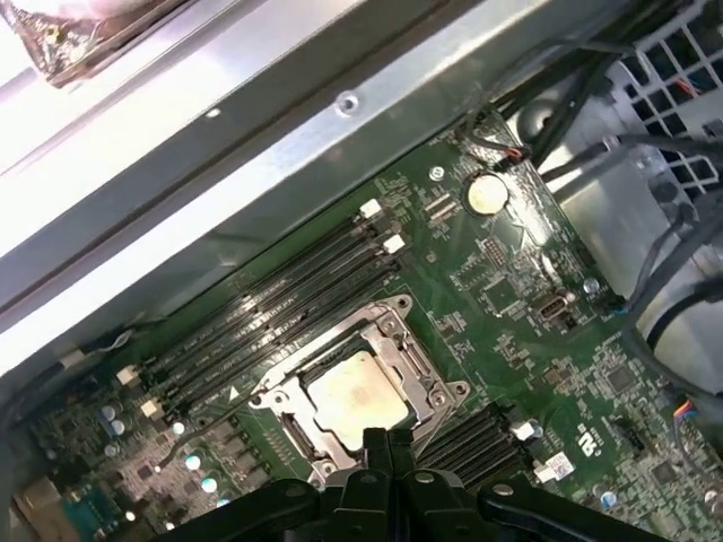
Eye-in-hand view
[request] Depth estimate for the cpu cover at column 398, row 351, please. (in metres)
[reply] 0.231 metres
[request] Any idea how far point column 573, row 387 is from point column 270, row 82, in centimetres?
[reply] 22.5 centimetres
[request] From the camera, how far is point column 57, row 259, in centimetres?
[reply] 8.6 centimetres
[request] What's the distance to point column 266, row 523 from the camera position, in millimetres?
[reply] 96 millimetres
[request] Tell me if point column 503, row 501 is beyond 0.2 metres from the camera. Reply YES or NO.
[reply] NO
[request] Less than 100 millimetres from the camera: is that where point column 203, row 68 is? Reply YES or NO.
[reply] NO
